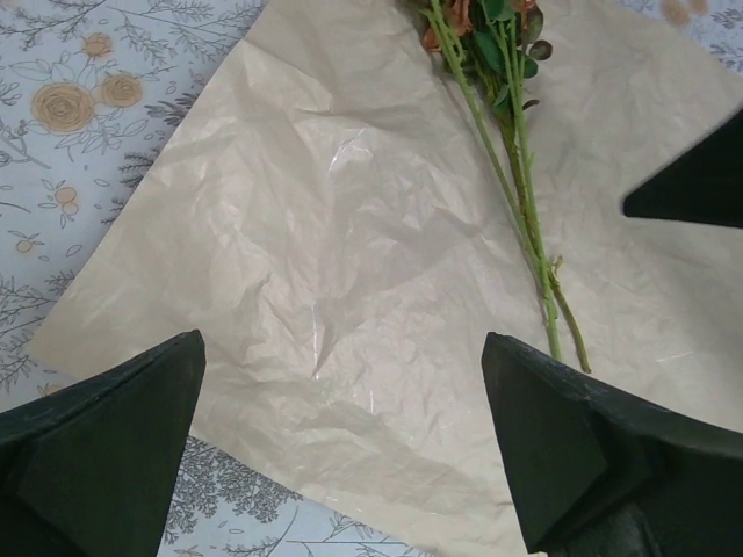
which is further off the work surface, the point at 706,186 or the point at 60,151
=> It's the point at 706,186.
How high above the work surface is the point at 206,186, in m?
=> It's 0.034 m up.
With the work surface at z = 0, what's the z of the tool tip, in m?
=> I'd estimate 0.206 m.
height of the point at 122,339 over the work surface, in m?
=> It's 0.022 m up.
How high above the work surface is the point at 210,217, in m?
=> It's 0.027 m up.
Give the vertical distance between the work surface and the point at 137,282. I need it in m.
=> It's 0.020 m up.
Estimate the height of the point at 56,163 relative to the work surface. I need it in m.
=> It's 0.000 m up.
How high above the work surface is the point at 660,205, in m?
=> It's 0.141 m up.
